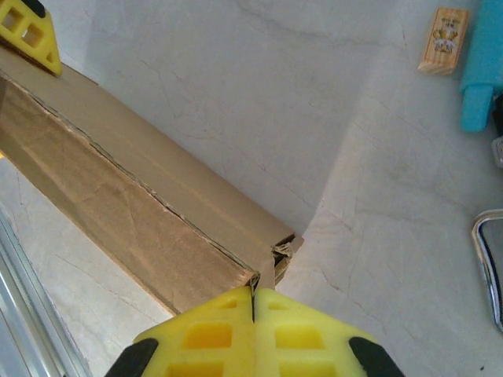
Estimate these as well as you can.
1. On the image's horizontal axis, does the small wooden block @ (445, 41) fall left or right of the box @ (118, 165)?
Right
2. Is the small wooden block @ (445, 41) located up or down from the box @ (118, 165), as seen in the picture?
Up
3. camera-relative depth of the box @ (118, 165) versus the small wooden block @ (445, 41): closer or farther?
Closer
